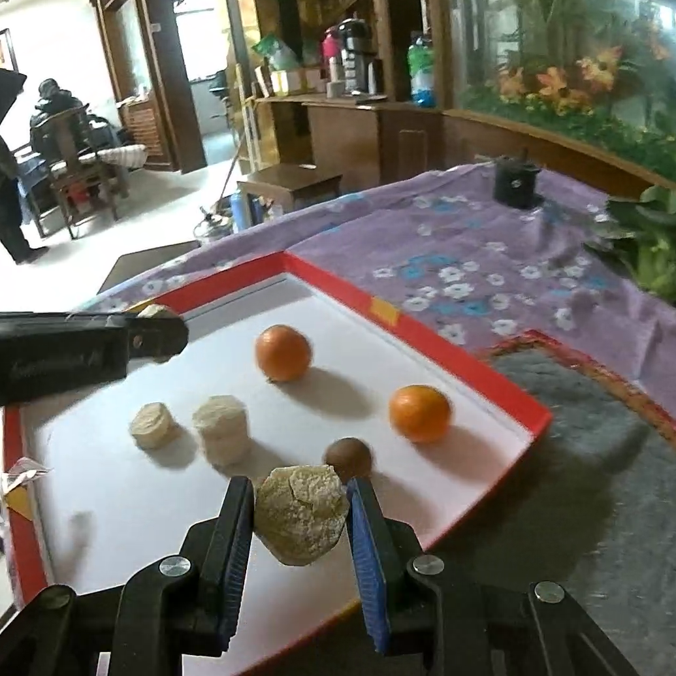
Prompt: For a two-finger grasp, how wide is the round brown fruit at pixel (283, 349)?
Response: Around 33 mm

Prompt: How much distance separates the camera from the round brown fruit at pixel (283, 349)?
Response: Around 233 mm

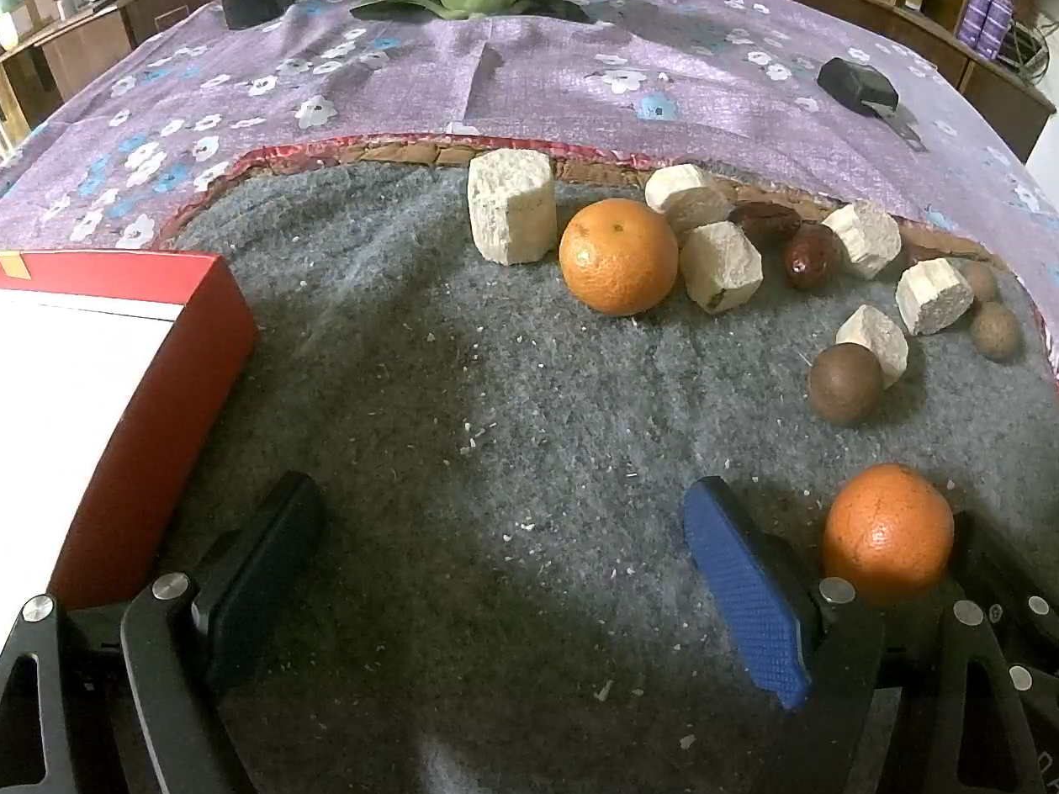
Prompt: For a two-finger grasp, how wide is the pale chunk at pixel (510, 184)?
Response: Around 25 mm

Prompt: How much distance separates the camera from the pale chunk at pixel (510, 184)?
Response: Around 143 mm

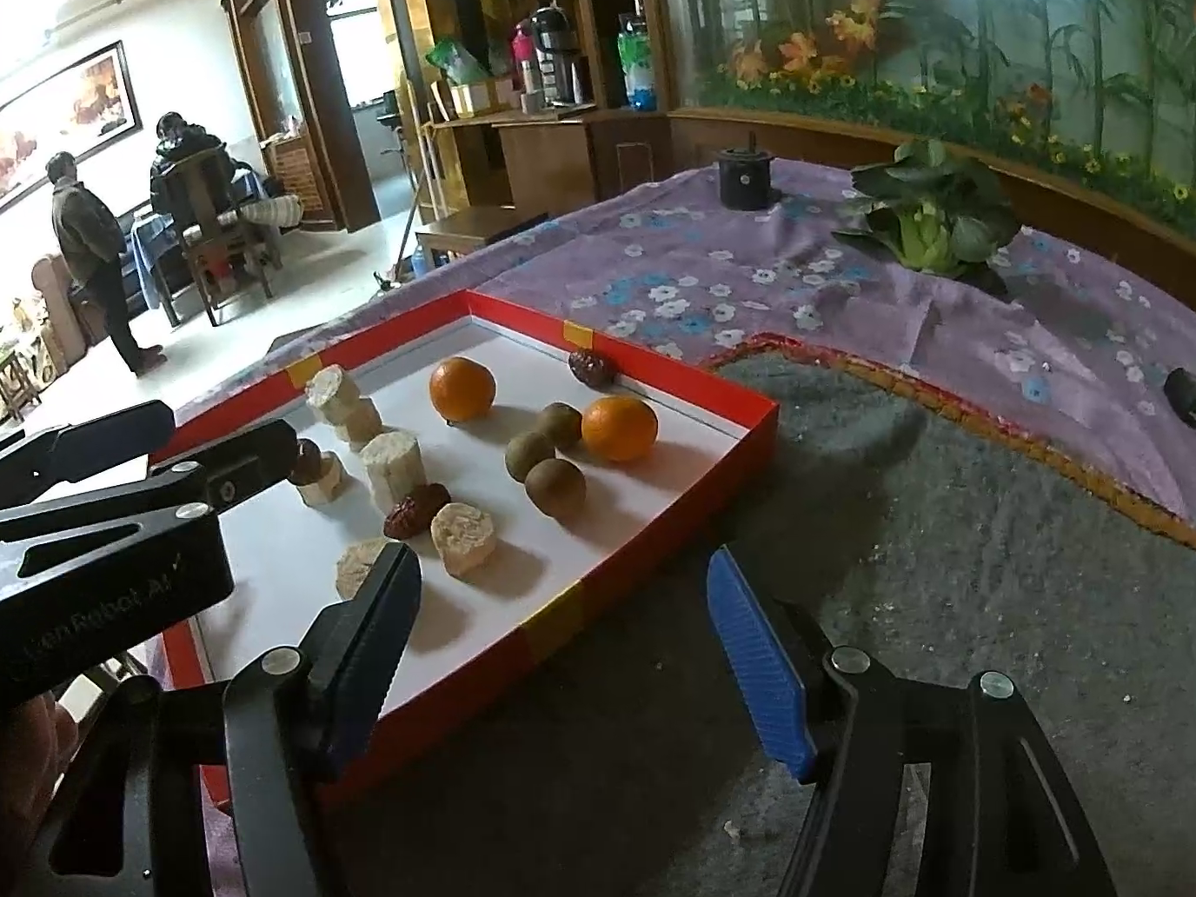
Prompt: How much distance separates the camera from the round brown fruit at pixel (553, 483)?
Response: Around 209 mm

